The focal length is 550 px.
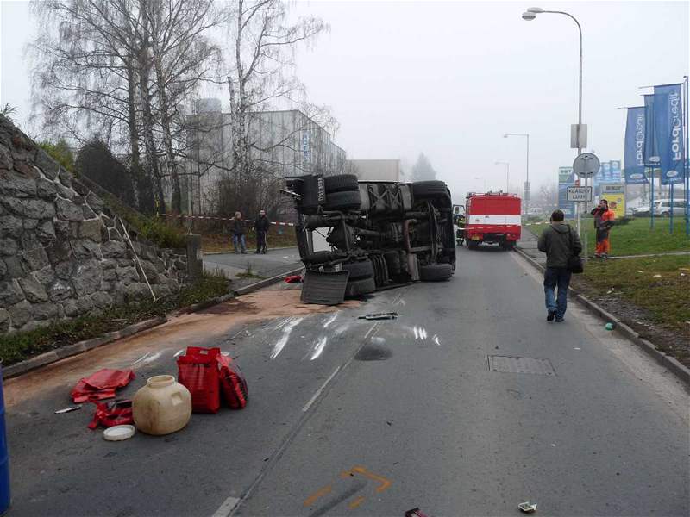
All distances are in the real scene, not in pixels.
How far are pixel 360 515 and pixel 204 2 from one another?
2498 centimetres

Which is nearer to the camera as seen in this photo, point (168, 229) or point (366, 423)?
point (366, 423)

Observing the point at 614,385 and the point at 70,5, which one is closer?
the point at 614,385

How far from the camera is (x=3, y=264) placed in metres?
7.29

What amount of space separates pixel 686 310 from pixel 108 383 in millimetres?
8805

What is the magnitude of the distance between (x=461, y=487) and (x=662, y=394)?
328 centimetres

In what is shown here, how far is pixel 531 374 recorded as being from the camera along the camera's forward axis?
643 cm

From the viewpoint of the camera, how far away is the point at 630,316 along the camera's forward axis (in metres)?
9.46

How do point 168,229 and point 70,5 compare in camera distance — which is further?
point 70,5

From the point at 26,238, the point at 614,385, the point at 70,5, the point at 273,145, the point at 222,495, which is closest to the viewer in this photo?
the point at 222,495

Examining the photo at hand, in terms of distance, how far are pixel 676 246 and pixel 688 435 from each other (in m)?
16.8

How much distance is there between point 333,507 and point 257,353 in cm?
411

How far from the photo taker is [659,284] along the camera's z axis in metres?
11.8

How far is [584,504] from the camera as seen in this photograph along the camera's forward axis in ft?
11.5

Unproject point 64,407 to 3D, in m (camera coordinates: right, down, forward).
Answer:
(-2.76, 1.46, 5.42)

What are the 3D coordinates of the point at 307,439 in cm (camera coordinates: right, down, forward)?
(-31, 149, 454)

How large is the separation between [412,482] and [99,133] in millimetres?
22763

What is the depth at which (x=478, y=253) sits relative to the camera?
26.3 metres

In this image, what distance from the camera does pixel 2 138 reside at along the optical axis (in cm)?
748

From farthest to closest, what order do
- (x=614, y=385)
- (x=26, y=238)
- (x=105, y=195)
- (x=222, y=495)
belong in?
(x=105, y=195)
(x=26, y=238)
(x=614, y=385)
(x=222, y=495)

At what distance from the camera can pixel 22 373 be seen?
21.5 feet

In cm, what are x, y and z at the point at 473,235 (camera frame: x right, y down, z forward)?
(648, -116, 2791)

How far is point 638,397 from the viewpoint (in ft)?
18.6
